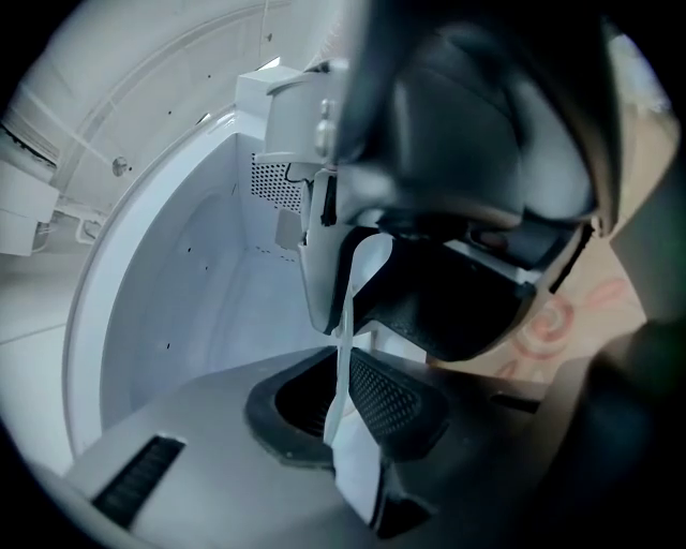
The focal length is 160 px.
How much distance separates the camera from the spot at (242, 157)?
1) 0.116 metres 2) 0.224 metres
1
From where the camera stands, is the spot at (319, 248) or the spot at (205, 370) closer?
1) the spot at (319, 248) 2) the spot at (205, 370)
1
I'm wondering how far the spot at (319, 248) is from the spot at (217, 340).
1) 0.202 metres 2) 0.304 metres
2
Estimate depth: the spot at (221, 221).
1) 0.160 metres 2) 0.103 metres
1
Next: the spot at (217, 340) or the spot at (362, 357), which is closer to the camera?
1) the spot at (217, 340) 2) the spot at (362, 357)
2
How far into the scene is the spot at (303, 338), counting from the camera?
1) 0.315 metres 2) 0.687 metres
1
